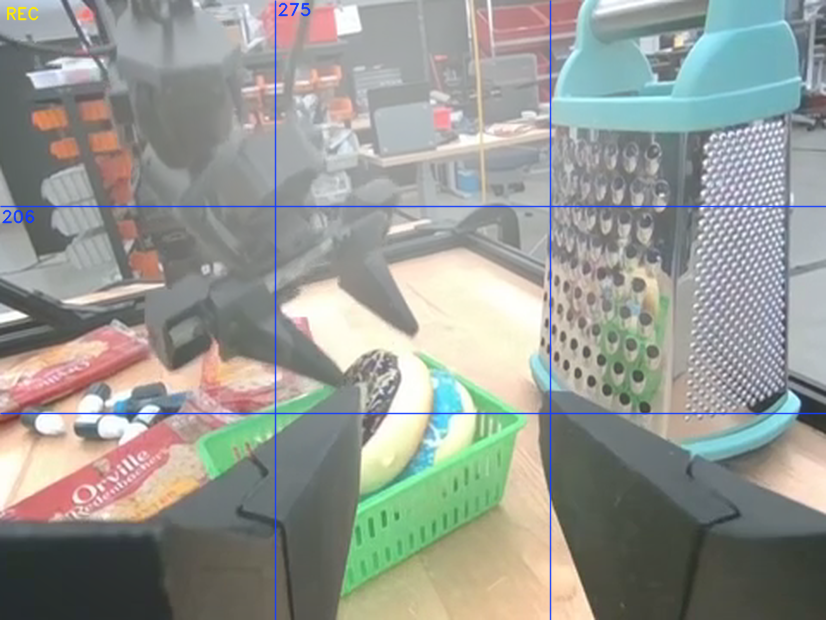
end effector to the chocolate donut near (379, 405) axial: 150 mm.
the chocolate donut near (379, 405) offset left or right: Left: 19 mm.
